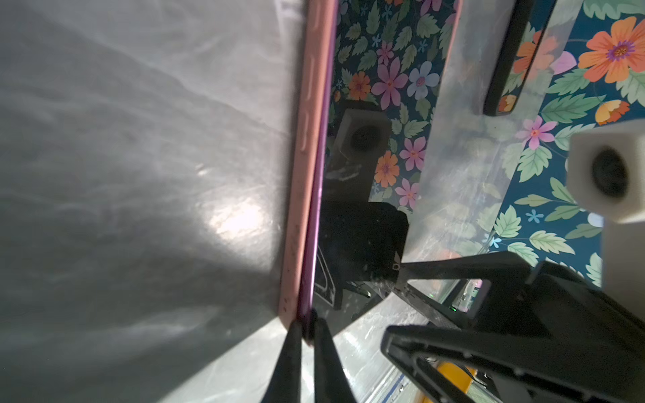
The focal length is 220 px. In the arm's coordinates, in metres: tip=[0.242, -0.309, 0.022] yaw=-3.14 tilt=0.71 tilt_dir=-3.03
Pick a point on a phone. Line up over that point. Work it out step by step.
Phone: at (321, 14)
Where the gripper would land: (287, 312)
Offset right in the picture: about 0.009 m
Offset up in the picture: about 0.105 m
Picture right, in the arm's axes = (cos(yaw), sin(yaw)) = (cos(-3.14), sin(-3.14)) = (-1.000, -0.002)
Picture up, in the arm's axes = (-sin(yaw), cos(yaw)) = (0.002, -1.000)
Move = offset right * picture right + offset up * picture up = 0.009 * (-1.000, -0.002) + 0.105 * (0.002, -1.000) = (-0.009, -0.105) m
Goal = tip + move = (0.242, -0.309) + (-0.009, -0.105) = (0.233, -0.414) m
Length of the move = sqrt((-0.009)^2 + (-0.105)^2) = 0.105 m
Lined up before moving (within 0.02 m)? 0.105 >= 0.02, so no
